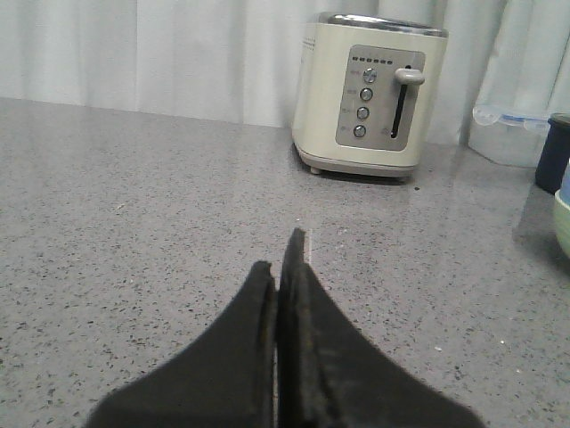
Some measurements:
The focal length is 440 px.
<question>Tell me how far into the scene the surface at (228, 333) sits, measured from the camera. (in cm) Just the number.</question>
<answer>7.6</answer>
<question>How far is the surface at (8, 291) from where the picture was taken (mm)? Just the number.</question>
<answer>261</answer>
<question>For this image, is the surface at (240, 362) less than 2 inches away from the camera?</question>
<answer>No.</answer>
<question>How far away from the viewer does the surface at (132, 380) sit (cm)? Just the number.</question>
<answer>20.9</answer>
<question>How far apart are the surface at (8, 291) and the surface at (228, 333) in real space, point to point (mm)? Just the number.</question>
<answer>242</answer>
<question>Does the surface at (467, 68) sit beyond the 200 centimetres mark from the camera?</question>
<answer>No.</answer>
